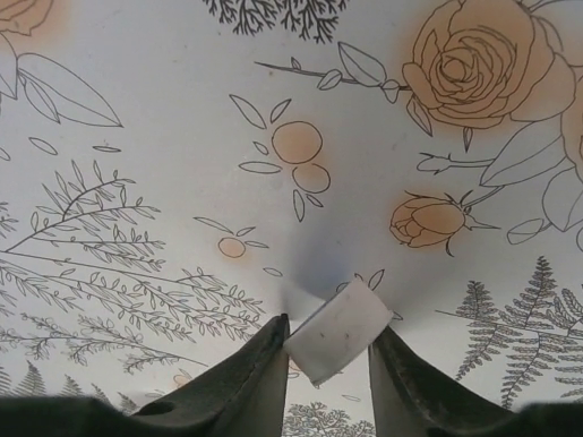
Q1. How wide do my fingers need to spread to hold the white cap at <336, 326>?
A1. 0.018 meters.

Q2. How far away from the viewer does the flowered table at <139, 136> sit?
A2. 0.114 meters.

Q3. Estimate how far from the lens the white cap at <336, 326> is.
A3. 0.123 meters.

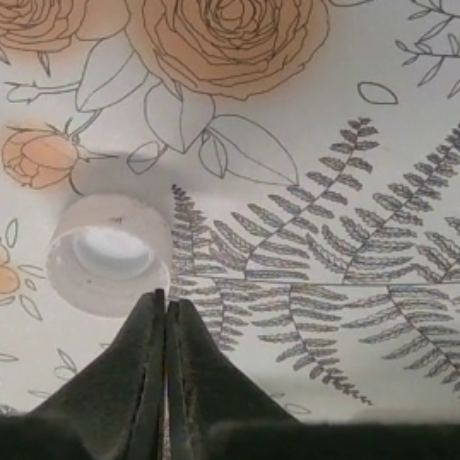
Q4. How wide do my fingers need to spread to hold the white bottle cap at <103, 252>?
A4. 0.031 meters.

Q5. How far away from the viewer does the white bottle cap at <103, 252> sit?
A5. 0.171 meters.

